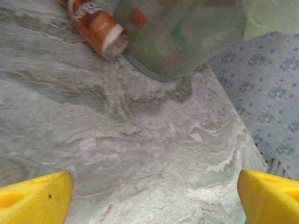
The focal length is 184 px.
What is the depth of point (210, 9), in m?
0.251
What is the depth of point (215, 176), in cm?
38.2
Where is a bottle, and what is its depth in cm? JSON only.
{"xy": [95, 26], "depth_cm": 28.0}
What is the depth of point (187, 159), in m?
0.354
